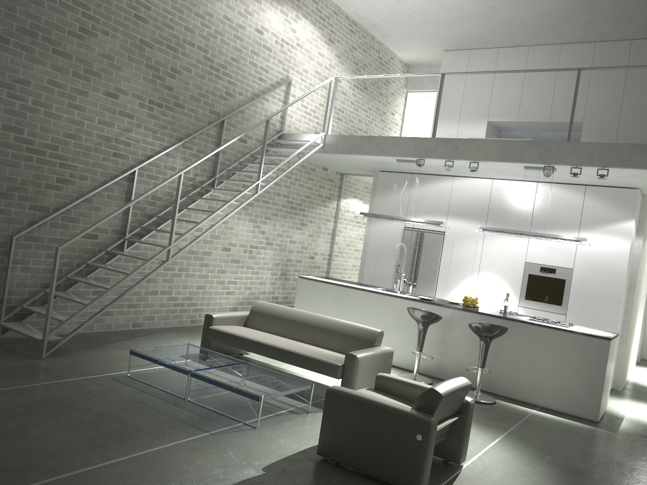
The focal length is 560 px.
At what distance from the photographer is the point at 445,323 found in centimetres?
741

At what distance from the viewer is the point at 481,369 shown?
662 centimetres

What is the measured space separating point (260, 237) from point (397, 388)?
5.35 m

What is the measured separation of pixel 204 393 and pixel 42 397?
139 centimetres

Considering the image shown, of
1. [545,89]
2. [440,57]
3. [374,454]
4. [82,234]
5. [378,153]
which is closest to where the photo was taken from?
[374,454]

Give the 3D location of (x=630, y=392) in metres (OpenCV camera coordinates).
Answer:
(4.65, 2.28, 8.50)

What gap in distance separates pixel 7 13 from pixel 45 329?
3.25 m

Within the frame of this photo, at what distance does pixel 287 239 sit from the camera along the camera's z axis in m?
10.2

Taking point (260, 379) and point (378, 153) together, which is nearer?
point (260, 379)

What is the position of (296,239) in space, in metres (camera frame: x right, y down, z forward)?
(-0.51, -0.06, 10.43)

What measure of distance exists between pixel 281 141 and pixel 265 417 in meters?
5.51

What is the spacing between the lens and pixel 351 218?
1126 centimetres

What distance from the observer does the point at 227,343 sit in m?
6.27

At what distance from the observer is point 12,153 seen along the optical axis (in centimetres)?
596

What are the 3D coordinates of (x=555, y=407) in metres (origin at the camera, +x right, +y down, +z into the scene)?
(2.74, 1.94, 6.61)

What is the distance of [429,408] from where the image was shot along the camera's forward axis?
12.5 feet

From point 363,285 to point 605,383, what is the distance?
365 centimetres

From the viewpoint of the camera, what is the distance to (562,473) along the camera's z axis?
4.58m

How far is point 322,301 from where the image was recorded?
847cm

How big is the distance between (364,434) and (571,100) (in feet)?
29.4

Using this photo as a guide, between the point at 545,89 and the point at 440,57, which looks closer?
the point at 545,89

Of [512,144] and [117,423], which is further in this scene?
[512,144]

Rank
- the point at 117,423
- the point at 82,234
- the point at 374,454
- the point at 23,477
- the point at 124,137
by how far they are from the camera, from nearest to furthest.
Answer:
the point at 23,477 < the point at 374,454 < the point at 117,423 < the point at 82,234 < the point at 124,137
